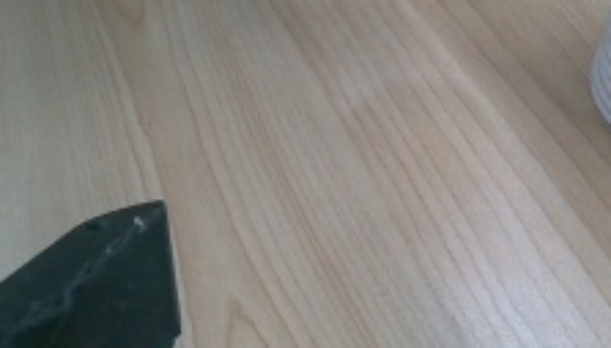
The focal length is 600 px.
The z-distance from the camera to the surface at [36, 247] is 20.6 centimetres.
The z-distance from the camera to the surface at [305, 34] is 24.8 centimetres.
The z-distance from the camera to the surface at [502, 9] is 24.2 centimetres.
